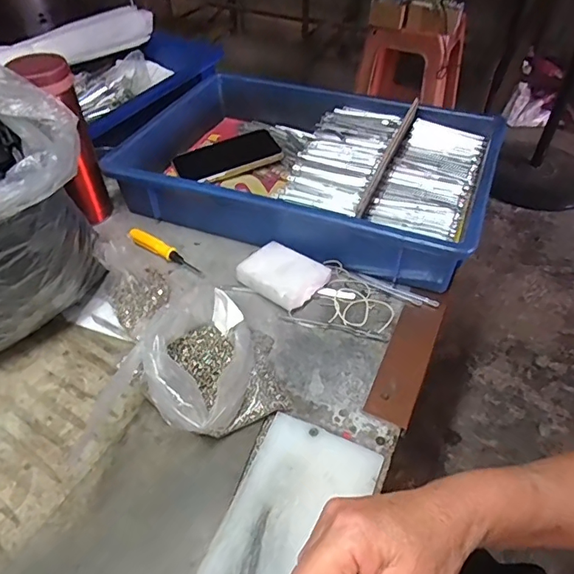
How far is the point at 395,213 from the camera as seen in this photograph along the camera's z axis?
51.9 centimetres

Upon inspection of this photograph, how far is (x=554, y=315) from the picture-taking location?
126.4 centimetres

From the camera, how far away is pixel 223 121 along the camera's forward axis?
74.5 cm

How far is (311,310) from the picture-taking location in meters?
0.493

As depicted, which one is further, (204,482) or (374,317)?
(374,317)

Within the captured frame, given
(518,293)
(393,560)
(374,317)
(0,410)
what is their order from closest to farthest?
(393,560) → (0,410) → (374,317) → (518,293)

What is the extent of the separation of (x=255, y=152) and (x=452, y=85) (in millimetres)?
1181

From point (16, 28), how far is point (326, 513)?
2453 mm

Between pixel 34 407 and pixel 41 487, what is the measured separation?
0.075m

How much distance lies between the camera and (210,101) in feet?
2.357

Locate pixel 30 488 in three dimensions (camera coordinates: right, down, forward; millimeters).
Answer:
(-197, 155, 371)

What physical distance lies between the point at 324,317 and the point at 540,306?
39.77 inches

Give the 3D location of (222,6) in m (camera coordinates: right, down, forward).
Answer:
(-0.319, -1.380, 2.376)

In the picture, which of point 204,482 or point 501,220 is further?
point 501,220

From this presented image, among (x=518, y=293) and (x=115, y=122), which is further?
(x=518, y=293)

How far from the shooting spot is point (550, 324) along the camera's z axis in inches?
49.05

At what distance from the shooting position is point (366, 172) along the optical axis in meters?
0.566

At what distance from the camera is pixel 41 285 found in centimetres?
40.4

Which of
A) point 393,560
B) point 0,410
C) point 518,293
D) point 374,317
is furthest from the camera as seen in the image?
point 518,293

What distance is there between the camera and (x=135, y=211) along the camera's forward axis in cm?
60.1

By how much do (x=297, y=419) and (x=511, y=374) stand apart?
92.2cm

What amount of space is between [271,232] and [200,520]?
29.5 centimetres

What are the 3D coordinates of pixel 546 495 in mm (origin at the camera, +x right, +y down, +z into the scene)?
(150, 120, 278)
